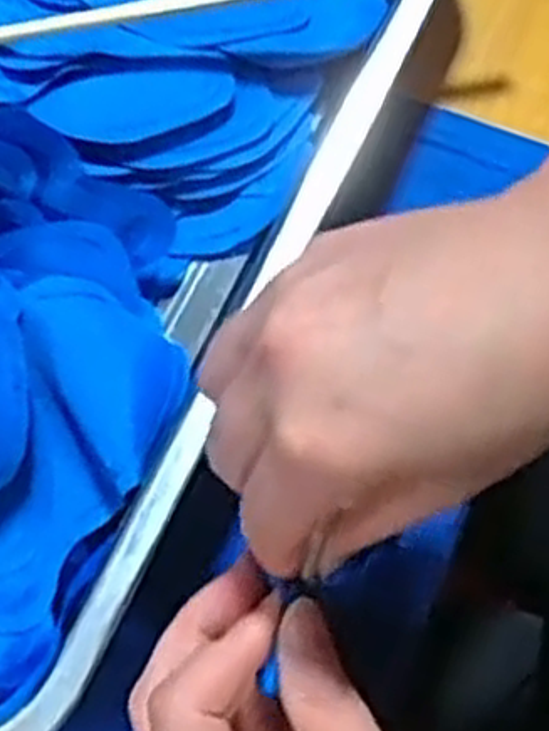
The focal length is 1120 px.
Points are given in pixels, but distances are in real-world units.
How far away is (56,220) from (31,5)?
8.9 cm

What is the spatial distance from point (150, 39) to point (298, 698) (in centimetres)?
22.9

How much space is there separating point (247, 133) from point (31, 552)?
160mm

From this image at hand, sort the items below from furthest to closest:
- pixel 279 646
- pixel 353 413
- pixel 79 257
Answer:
pixel 79 257 > pixel 279 646 > pixel 353 413

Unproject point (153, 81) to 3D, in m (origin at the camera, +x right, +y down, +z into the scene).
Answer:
(-0.042, -0.100, 0.390)

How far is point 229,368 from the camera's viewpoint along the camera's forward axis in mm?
285

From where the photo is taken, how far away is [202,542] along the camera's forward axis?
1.200ft

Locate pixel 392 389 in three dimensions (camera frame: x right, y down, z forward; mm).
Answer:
(26, 5, 249)

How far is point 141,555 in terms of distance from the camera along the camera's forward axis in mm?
322

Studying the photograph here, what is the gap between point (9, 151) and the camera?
359mm

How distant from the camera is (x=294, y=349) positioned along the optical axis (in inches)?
10.07

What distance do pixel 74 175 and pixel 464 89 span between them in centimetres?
15.5

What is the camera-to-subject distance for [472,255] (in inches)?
10.19

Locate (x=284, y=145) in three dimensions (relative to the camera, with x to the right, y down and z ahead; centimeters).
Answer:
(0.4, -8.0, 40.0)

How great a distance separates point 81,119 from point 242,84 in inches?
2.32

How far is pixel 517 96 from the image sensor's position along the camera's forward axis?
0.419 meters

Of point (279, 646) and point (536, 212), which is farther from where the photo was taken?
point (279, 646)

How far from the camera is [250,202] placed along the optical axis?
0.393 m

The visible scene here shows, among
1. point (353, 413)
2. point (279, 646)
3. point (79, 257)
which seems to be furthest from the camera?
point (79, 257)

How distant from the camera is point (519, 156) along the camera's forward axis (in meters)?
0.405

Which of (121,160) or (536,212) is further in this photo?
(121,160)

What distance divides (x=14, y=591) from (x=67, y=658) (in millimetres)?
31
